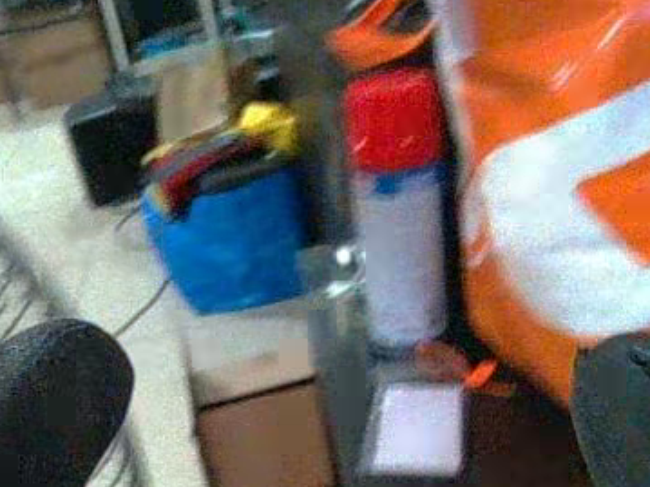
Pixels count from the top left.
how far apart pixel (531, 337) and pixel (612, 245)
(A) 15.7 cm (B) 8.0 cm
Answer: (B)
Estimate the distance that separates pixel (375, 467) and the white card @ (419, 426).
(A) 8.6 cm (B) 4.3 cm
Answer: (B)
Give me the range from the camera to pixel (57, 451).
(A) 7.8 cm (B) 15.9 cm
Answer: (A)
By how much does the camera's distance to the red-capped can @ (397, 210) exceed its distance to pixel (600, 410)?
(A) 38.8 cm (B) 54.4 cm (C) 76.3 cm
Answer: (A)
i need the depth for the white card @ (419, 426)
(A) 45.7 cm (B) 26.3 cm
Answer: (A)
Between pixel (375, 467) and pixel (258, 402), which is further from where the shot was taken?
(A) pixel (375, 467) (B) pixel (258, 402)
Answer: (B)
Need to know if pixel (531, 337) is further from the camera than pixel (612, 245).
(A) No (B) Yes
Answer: (B)
